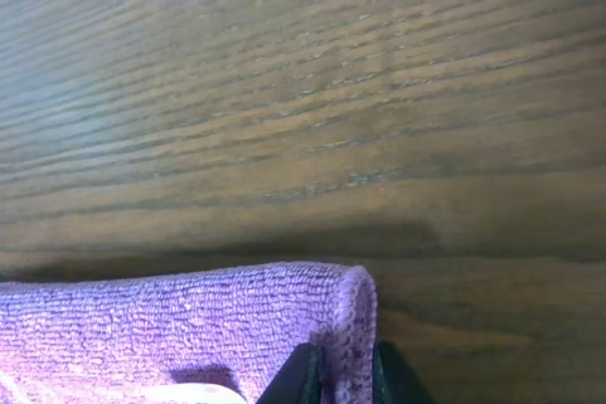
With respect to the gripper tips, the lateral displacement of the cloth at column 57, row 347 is 97 mm to the left.
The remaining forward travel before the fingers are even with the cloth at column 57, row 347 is 36 mm.
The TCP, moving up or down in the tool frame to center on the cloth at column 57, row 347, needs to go 24 mm down.
